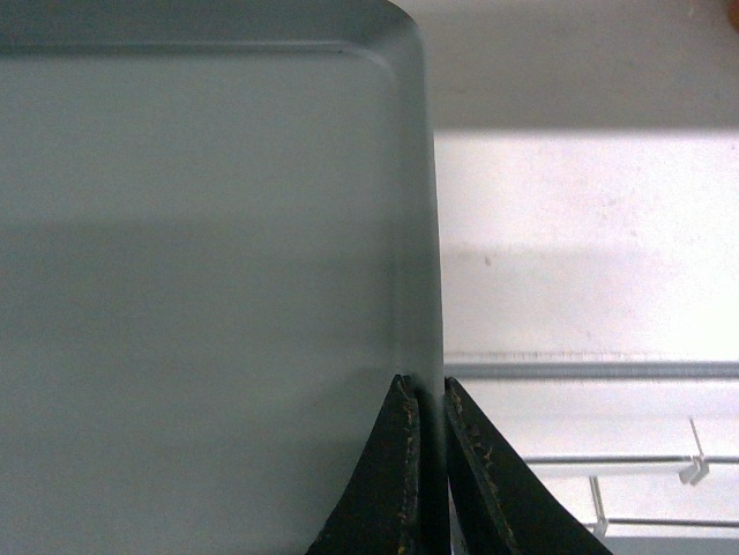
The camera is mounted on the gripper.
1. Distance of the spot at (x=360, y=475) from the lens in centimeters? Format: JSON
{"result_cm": 7.1}
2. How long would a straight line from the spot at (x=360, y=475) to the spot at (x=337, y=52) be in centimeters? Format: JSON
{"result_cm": 13.8}
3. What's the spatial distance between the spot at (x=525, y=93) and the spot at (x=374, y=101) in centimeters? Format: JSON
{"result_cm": 17.8}
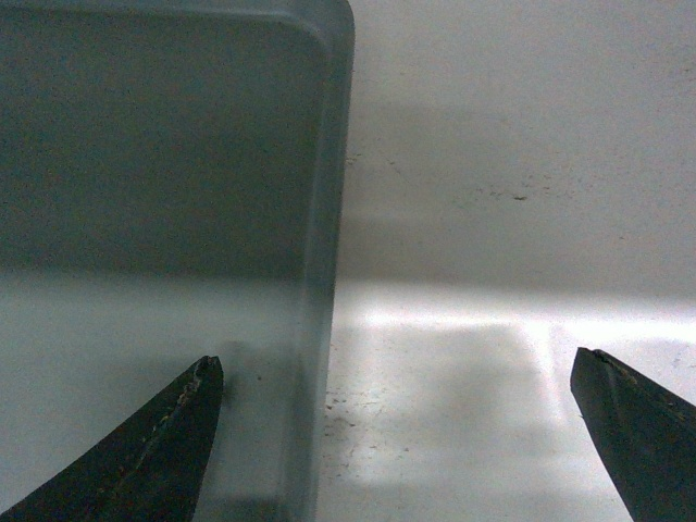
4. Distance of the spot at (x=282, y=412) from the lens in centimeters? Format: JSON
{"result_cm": 10.4}
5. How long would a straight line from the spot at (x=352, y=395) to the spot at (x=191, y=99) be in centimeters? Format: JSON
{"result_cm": 10.7}
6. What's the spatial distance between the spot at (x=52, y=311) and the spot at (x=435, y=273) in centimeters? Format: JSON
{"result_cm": 10.1}
